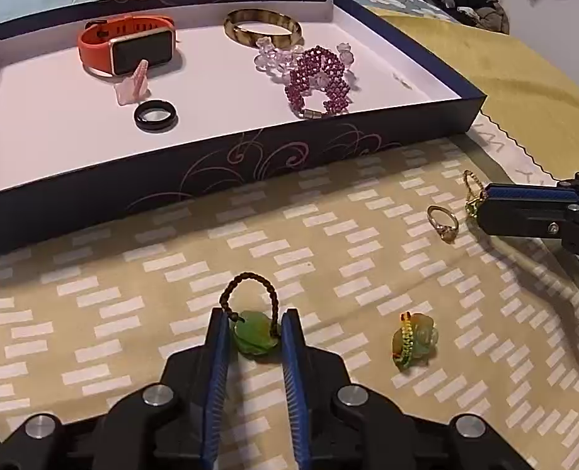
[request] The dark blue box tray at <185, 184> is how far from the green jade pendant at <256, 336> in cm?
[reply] 6.8 centimetres.
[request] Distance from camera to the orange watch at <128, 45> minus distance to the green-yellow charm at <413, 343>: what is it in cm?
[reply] 6.4 centimetres.
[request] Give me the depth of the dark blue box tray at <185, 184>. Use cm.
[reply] 15.3 centimetres.
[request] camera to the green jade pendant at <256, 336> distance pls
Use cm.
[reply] 12.7 centimetres.
